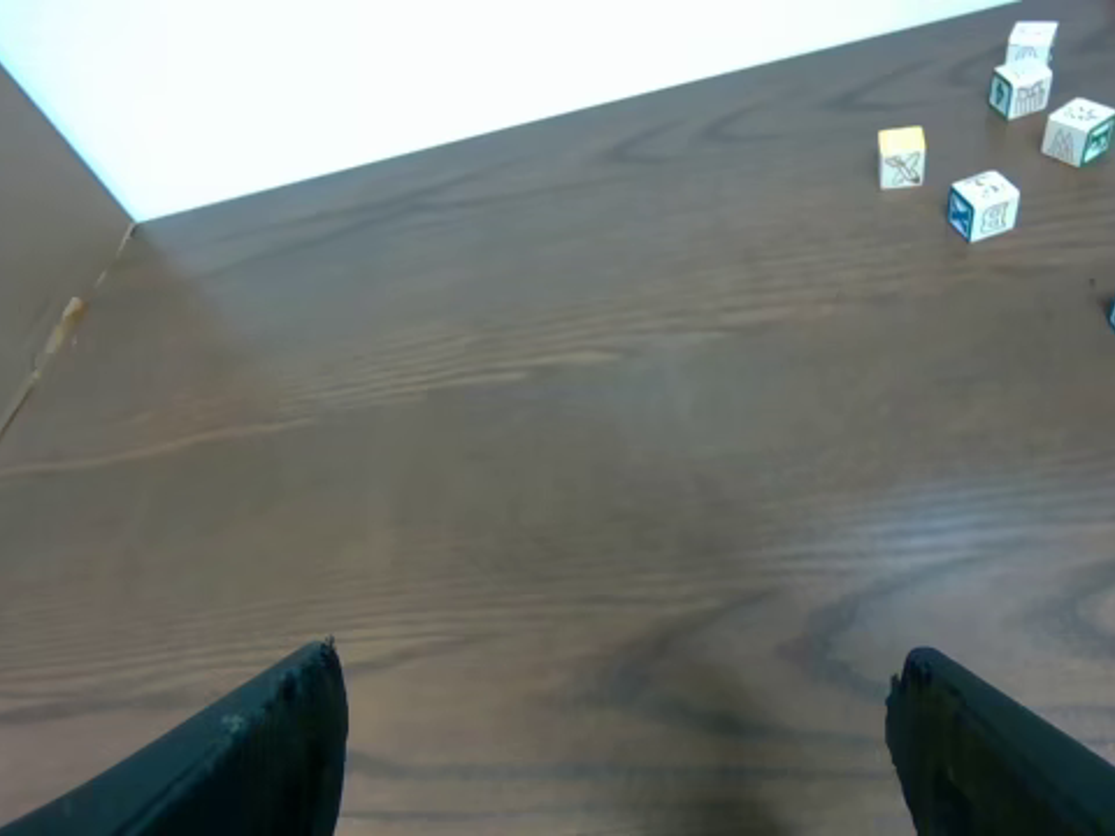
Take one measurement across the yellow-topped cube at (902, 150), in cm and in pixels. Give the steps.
Actual size ≈ 4.0 cm
Endpoints: (901, 129), (905, 187)
Size in pixels = sqrt((905 - 901)^2 + (187 - 129)^2) = 58 px
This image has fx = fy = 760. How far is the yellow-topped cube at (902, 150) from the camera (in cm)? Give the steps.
Depth = focal length * actual size / size in pixels = 760 * 4.0 / 58 = 52.4 cm
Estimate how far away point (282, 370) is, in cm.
57.5
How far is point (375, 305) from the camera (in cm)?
60.2
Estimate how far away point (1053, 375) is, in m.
0.411
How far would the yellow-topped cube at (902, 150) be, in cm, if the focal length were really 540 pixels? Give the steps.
Depth = focal length * actual size / size in pixels = 540 * 4.0 / 58 = 37.2 cm
